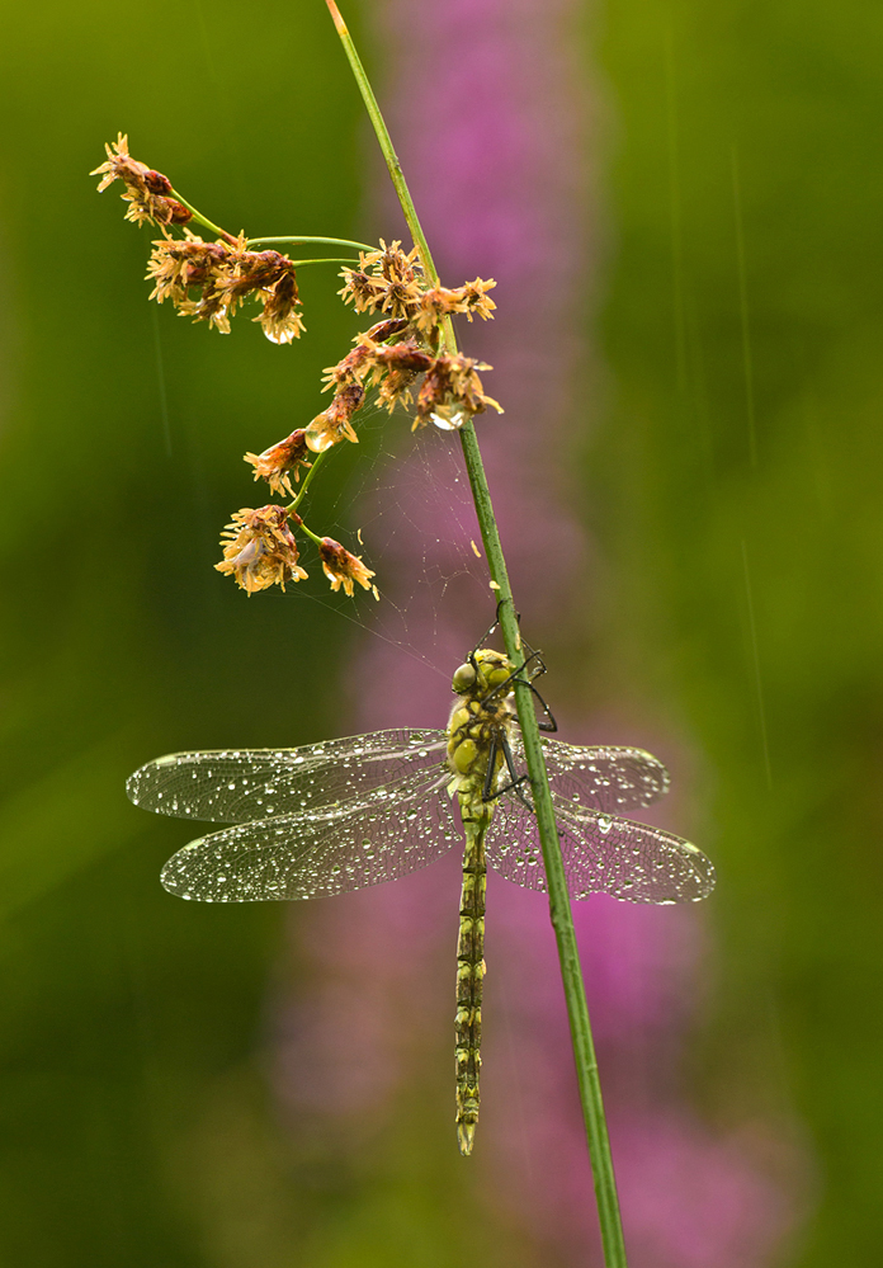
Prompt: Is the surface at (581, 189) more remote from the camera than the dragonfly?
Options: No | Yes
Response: Yes

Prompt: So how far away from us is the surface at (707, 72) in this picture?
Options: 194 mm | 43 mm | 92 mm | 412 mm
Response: 194 mm

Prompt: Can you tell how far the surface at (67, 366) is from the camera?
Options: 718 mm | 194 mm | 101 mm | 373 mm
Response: 194 mm

